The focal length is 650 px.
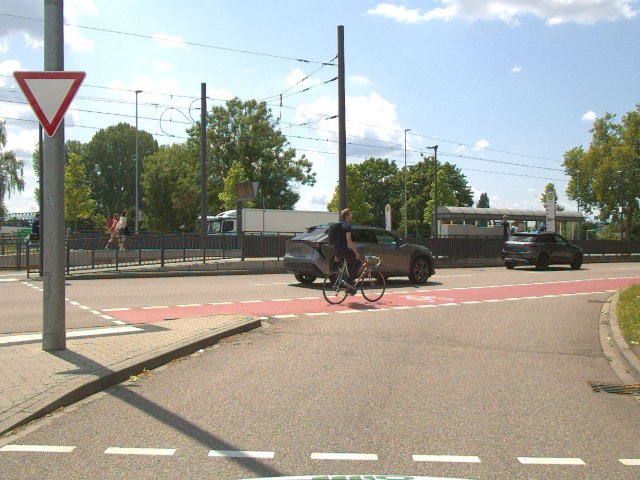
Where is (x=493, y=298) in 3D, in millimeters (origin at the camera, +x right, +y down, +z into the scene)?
(3999, 1293, 14889)

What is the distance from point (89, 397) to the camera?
5882mm

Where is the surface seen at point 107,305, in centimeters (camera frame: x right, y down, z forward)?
(-412, 121, 1260)

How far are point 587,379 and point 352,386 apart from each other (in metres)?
2.56

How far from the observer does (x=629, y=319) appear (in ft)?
34.3

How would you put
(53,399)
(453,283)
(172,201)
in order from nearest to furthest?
(53,399) → (453,283) → (172,201)

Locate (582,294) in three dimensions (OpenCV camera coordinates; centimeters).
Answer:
(658, 130, 1615)

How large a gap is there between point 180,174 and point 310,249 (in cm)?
5913

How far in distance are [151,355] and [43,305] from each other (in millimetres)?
5861

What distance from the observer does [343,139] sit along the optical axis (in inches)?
982

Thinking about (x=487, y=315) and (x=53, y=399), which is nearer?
(x=53, y=399)

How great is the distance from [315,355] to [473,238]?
2198 cm

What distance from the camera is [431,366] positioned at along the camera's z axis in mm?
7559

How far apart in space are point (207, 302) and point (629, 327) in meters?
8.04

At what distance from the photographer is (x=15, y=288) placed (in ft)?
51.6

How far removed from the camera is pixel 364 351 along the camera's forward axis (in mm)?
8464

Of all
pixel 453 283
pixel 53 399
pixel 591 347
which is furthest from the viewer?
pixel 453 283

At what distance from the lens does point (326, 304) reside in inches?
516

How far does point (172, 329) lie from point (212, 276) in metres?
10.9

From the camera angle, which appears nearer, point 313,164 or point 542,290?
point 542,290

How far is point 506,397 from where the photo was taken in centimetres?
627

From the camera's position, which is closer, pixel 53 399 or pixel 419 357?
pixel 53 399

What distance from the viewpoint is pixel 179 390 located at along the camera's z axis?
20.5 ft
